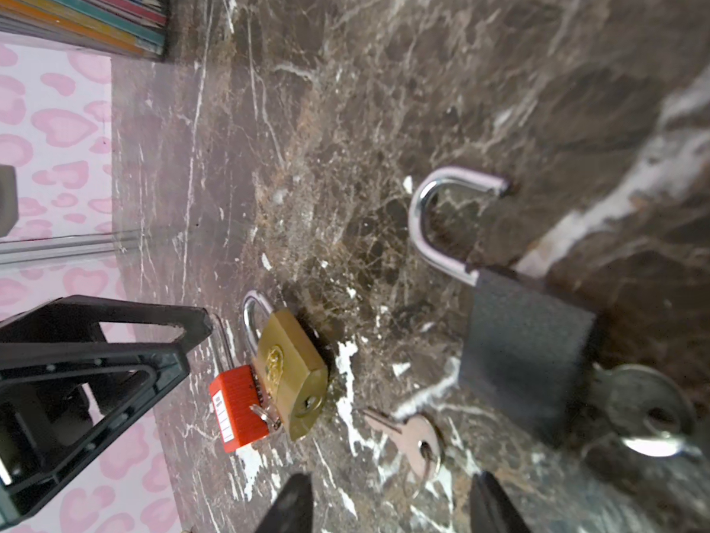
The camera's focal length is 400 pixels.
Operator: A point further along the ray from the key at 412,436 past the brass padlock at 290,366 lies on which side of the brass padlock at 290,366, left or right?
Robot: Left
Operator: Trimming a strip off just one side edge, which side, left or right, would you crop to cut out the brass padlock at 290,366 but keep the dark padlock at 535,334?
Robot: Left
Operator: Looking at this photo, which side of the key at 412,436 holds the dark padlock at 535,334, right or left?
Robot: Right
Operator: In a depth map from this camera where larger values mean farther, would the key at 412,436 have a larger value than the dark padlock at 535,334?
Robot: Yes
